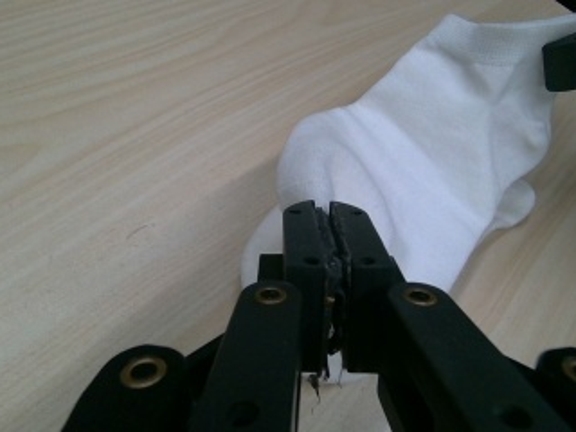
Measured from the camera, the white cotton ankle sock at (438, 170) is 7 inches away.
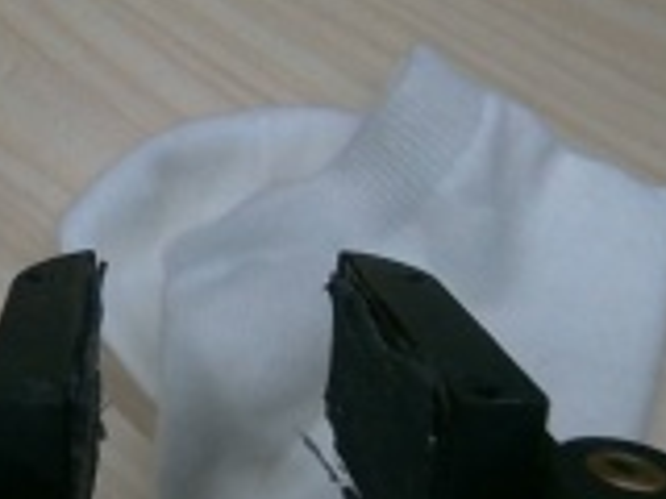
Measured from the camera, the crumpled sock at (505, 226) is 6 inches away.
